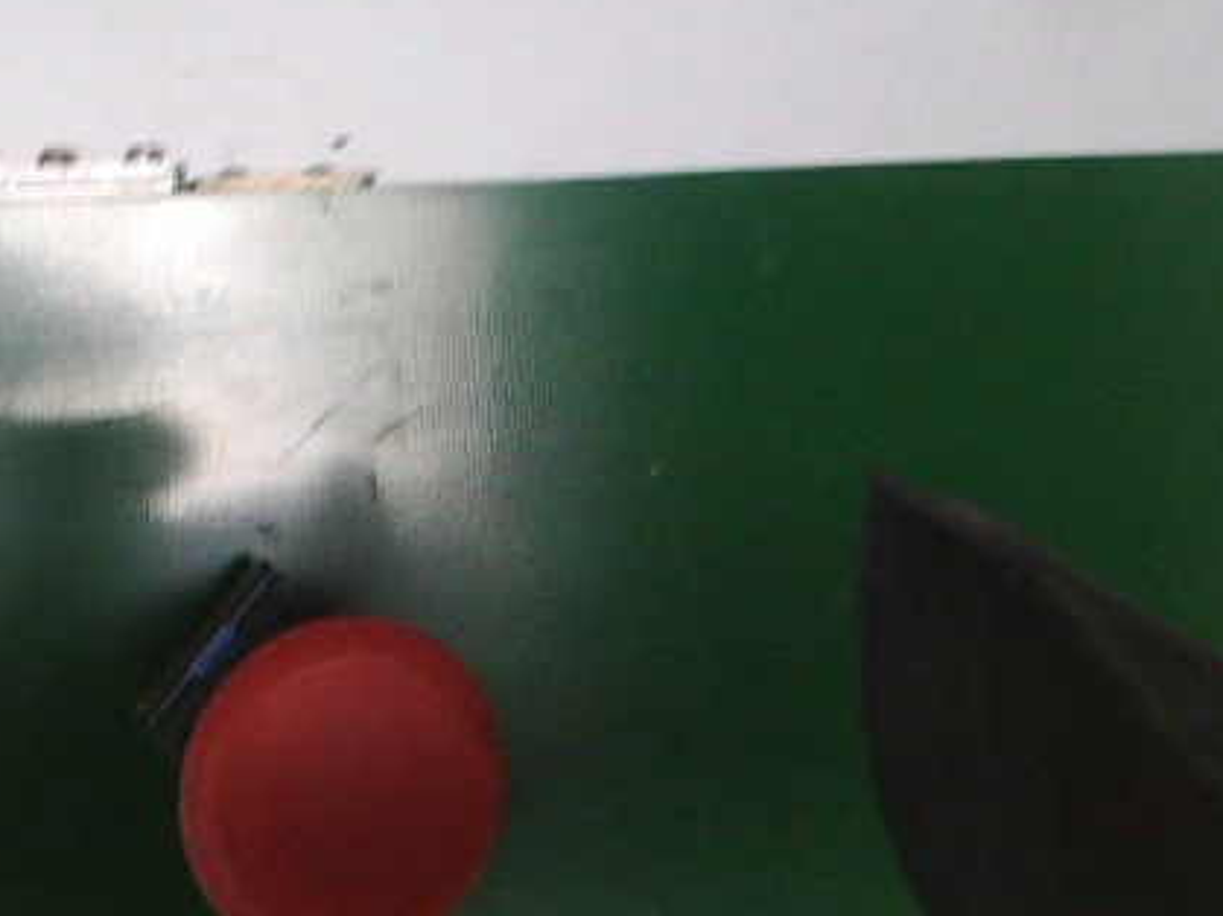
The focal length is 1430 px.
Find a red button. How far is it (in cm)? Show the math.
Position in the image: (342, 759)
Edge pixels: (182, 792), (503, 792)
Apparent size = 503 - 182 = 321 px
Real size ≈ 3.9 cm
Depth = focal length × real size / apparent size = 1430 × 3.9 / 321 = 17.4 cm
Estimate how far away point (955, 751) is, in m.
0.098
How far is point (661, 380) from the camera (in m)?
0.255
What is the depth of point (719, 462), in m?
0.255
